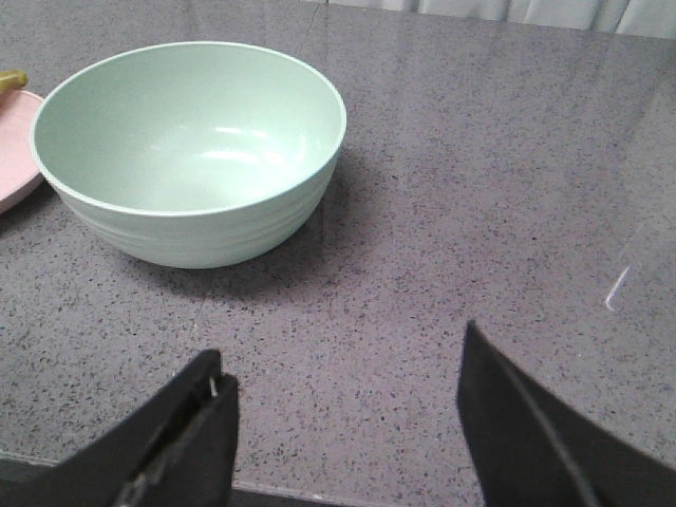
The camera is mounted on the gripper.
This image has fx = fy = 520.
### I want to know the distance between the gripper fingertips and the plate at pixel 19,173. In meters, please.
0.412

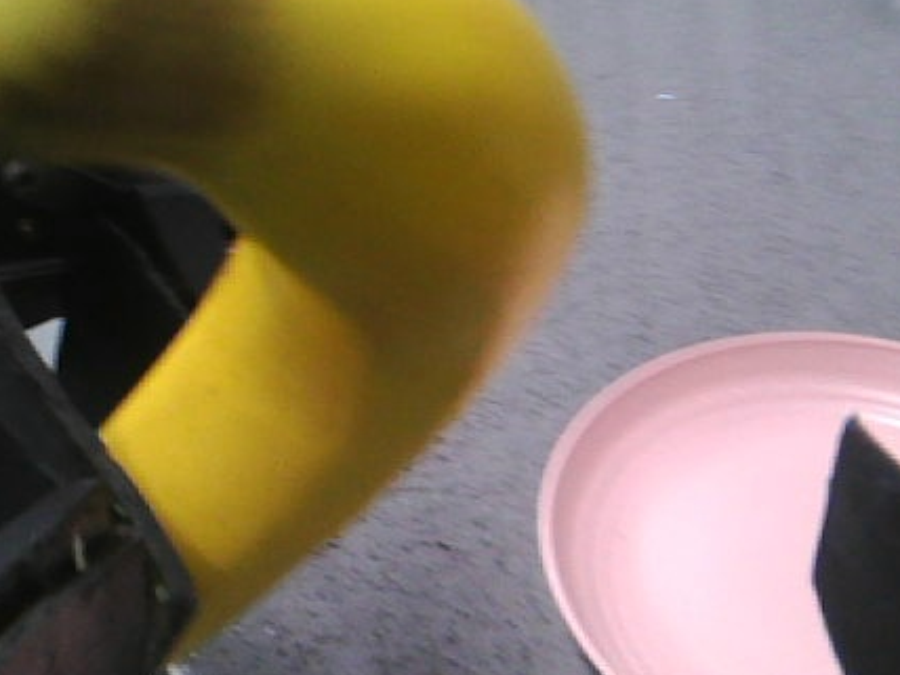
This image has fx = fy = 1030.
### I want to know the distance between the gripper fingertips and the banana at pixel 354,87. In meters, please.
0.055

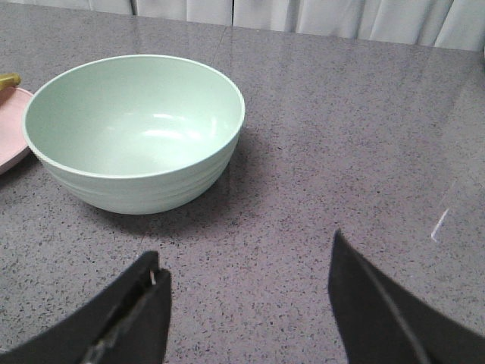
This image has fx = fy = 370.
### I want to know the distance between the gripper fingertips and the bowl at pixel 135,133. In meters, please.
0.357

